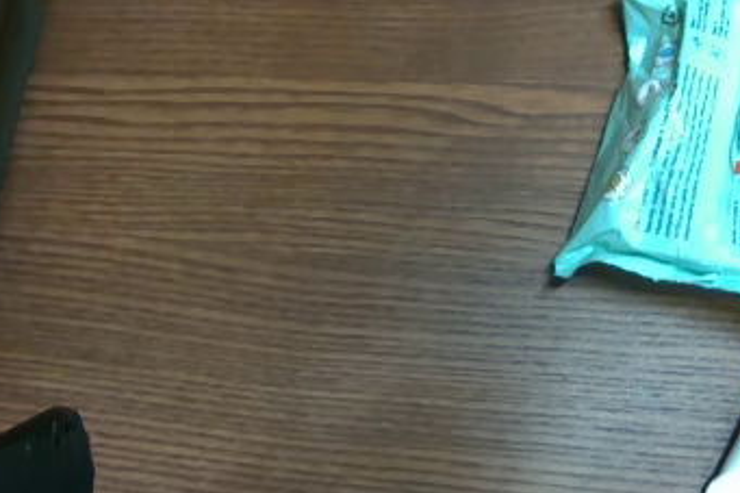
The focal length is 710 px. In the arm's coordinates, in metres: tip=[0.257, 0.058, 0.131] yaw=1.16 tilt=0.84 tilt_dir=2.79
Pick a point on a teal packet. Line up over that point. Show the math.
Teal packet: at (691, 216)
Spot straight below the gripper: (478, 469)
Gap right in the image ≈ 0.067 m
Gap up in the image ≈ 0.074 m
Image right, in the arm's axes = (cos(yaw), sin(yaw)) = (cos(1.16), sin(1.16)) = (0.399, 0.917)
Image up, in the arm's axes = (-sin(yaw), cos(yaw)) = (-0.917, 0.399)
Move = gap right · image right + gap up · image up = 0.067 · (0.399, 0.917) + 0.074 · (-0.917, 0.399) = (-0.041, 0.091) m
Goal = tip + move = (0.257, 0.058) + (-0.041, 0.091) = (0.216, 0.149) m
Length of the move = √((-0.041)² + 0.091²) = 0.100 m
Lined up already (within 0.02 m)? 0.100 ≥ 0.02, so no
